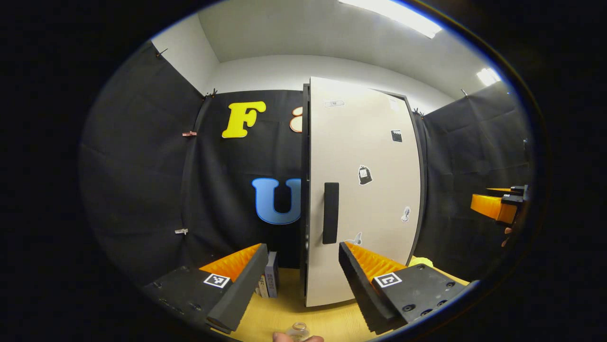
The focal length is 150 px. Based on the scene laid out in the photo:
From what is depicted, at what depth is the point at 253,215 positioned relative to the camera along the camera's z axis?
0.82m

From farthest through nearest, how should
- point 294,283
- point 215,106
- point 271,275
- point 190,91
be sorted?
point 215,106, point 190,91, point 294,283, point 271,275

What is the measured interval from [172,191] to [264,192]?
0.59m

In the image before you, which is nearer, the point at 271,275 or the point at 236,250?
the point at 271,275

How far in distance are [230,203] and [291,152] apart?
0.51 m

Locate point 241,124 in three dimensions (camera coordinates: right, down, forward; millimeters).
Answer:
(-397, -356, 888)

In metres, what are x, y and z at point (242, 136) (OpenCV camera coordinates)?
(-0.375, -0.262, 0.878)

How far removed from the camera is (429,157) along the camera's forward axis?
0.94 meters

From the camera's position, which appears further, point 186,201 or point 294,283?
point 186,201

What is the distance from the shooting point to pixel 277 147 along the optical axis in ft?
2.90

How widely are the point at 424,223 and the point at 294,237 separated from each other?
1.05 metres

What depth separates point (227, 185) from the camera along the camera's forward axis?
0.84 m

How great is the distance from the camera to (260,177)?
850mm

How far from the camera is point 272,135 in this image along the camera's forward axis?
0.90 metres

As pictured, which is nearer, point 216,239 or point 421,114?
point 216,239

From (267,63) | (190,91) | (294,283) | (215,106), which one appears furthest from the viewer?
(267,63)

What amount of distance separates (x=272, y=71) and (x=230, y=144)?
81.2 centimetres

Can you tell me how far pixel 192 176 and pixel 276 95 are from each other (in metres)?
0.85

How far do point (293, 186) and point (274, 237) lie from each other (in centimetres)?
36.4

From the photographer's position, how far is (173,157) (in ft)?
2.18

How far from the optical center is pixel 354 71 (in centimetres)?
108.3

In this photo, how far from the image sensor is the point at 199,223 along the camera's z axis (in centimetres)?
76.9

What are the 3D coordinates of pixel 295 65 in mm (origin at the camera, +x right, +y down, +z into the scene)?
(-62, -1094, 1038)
